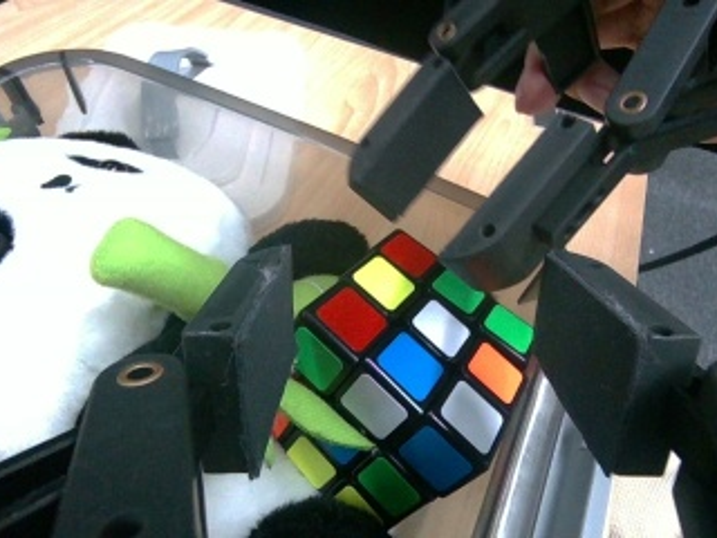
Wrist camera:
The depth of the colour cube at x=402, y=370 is 13.2 cm.
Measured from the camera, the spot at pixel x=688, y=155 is 147.5 cm away.
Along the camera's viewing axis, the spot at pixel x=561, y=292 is 9.2 cm out.
